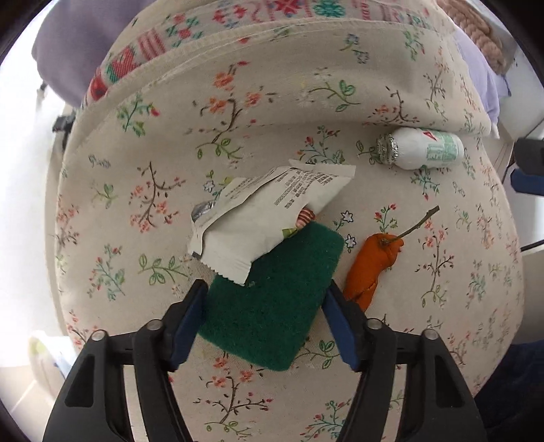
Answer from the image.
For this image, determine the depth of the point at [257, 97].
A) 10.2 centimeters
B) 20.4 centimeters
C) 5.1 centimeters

A)

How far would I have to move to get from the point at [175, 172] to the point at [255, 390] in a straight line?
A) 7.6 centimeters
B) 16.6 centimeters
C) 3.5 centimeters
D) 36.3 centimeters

B)

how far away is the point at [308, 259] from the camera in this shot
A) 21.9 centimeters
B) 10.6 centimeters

B)

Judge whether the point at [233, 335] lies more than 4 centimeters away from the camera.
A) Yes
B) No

A)

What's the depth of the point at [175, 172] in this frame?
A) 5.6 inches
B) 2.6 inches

A)

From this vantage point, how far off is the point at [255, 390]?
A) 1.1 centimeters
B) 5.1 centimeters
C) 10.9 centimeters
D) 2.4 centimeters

C)

